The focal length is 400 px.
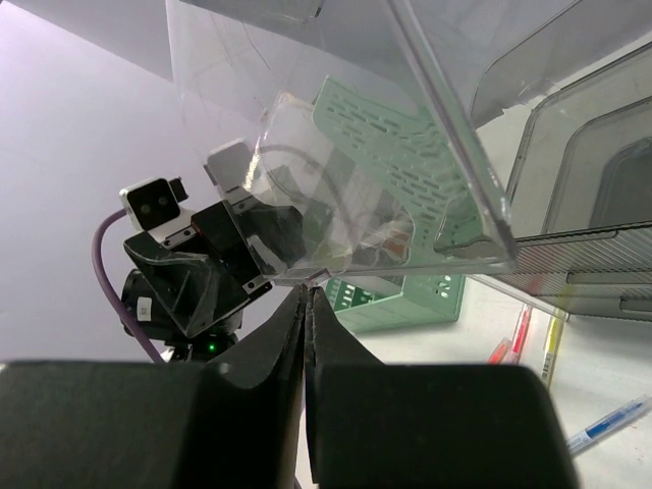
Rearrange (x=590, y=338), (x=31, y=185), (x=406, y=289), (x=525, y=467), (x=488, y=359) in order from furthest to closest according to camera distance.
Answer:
(x=31, y=185) → (x=406, y=289) → (x=488, y=359) → (x=590, y=338) → (x=525, y=467)

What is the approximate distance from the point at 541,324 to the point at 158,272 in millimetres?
366

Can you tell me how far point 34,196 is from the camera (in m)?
0.80

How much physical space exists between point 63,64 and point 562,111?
97.2 cm

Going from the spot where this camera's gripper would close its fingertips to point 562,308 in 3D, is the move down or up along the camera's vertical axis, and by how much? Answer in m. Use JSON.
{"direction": "down", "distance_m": 0.035}

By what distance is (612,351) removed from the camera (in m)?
0.32

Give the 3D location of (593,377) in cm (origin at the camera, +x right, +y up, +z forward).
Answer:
(22.2, -10.6, 32.8)

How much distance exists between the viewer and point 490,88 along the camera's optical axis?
0.34 m

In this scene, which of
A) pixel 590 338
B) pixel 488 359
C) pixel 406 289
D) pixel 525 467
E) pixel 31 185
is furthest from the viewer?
pixel 31 185

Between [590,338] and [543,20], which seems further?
[590,338]

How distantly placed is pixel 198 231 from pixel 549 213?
0.32 m

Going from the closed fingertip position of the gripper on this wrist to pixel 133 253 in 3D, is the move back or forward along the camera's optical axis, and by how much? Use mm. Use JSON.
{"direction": "forward", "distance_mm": 174}

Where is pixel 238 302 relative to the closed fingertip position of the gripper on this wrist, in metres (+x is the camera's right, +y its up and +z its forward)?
(-0.068, -0.027, 0.191)

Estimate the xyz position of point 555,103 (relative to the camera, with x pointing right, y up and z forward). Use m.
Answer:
(0.210, 0.135, 0.361)

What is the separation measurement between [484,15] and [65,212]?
0.84 meters

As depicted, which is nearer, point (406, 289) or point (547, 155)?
point (547, 155)

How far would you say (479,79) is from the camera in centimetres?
34.0

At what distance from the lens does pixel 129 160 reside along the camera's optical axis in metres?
0.88

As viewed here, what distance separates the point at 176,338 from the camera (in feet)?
1.39

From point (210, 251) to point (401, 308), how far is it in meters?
0.29

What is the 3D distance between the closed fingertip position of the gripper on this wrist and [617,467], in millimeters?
294

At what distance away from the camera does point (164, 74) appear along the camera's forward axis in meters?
0.93

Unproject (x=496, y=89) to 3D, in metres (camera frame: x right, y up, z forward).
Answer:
(0.148, 0.140, 0.344)

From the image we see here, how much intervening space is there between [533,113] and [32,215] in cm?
90.0

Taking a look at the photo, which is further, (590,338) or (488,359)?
(488,359)

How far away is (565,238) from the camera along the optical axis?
201 mm

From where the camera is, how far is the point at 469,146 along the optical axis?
0.08 m
